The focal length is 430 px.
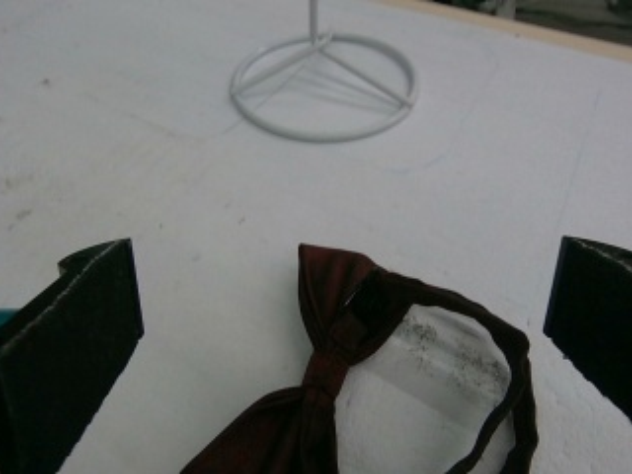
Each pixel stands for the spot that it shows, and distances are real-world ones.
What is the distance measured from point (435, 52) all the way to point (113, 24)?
0.939 ft

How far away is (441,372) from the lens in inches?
7.34

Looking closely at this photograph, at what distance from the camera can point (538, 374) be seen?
0.187 meters

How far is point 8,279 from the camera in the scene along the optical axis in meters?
0.213

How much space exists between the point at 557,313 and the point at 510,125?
9.19 inches

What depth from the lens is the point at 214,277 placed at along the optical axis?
0.704ft

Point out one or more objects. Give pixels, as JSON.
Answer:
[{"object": "bow tie", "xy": [324, 372]}]

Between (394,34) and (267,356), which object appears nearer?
(267,356)

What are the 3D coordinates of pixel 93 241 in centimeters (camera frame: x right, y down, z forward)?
(-12.1, 0.3, 22.8)

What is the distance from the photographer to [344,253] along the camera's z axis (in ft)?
0.657

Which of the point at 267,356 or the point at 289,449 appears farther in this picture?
the point at 267,356

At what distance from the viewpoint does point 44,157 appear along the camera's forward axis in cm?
27.0

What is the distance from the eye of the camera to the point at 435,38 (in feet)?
1.198

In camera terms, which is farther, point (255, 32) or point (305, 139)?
point (255, 32)

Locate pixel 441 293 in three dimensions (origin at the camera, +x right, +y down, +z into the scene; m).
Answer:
(0.056, 0.025, 0.196)

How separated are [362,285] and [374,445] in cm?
6.2

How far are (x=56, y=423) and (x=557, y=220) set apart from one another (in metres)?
0.250

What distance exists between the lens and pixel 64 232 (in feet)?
0.761
